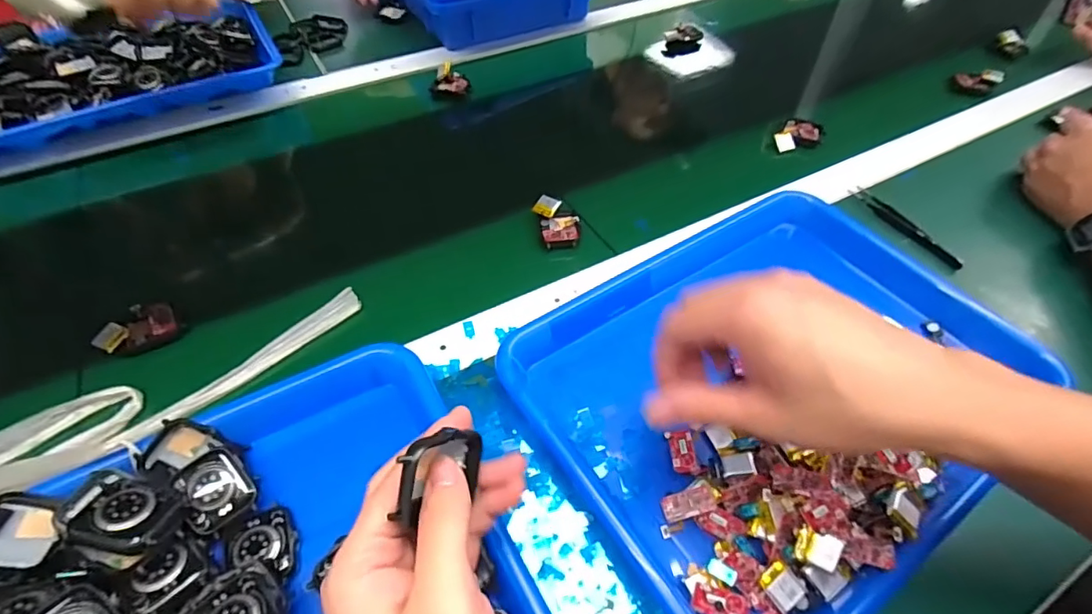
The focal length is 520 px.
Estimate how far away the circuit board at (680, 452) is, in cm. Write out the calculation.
Edges: (677, 430), (689, 475)
Actual size parallel to the image plane ≈ 3.0 cm
Size in pixels = √((689 - 677)² + (475 - 430)²) = 47 px
Depth = focal length · actual size / size in pixels = 520 · 3.0 / 47 = 33.2 cm
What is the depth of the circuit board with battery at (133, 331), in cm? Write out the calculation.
Edges: (91, 345), (176, 315)
Actual size parallel to the image plane ≈ 6.9 cm
Size in pixels = √((176 - 91)² + (345 - 315)²) = 90 px
Depth = focal length · actual size / size in pixels = 520 · 6.9 / 90 = 39.9 cm
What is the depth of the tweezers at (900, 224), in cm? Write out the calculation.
Edges: (851, 190), (960, 269)
Actual size parallel to the image plane ≈ 12.5 cm
Size in pixels = √((960 - 851)² + (269 - 190)²) = 135 px
Depth = focal length · actual size / size in pixels = 520 · 12.5 / 135 = 48.1 cm
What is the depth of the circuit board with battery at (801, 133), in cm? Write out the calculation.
Edges: (773, 138), (823, 129)
Actual size parallel to the image plane ≈ 5.6 cm
Size in pixels = √((823 - 773)² + (138 - 129)²) = 51 px
Depth = focal length · actual size / size in pixels = 520 · 5.6 / 51 = 57.1 cm
